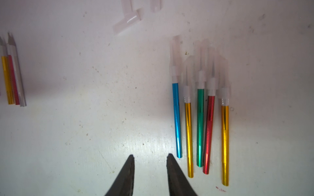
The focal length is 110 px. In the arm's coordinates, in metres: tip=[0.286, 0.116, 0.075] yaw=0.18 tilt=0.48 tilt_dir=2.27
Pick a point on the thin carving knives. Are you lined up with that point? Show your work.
Thin carving knives: at (200, 128)
Where the gripper would land: (163, 132)
Offset right in the picture ~ 0.048 m
Offset up in the picture ~ 0.013 m
Picture right, in the arm's axes = (cos(yaw), sin(yaw)) = (cos(0.18), sin(0.18)) = (0.984, 0.179)
Picture up, in the arm's axes = (-sin(yaw), cos(yaw)) = (-0.179, 0.984)
Move = offset right * picture right + offset up * picture up = 0.048 * (0.984, 0.179) + 0.013 * (-0.179, 0.984) = (0.045, 0.021) m
Target = tip + move = (0.286, 0.116) + (0.045, 0.021) = (0.331, 0.137) m
Length of the move = sqrt(0.045**2 + 0.021**2) = 0.050 m
Lined up (within 0.02 m)? 0.050 >= 0.02, so no
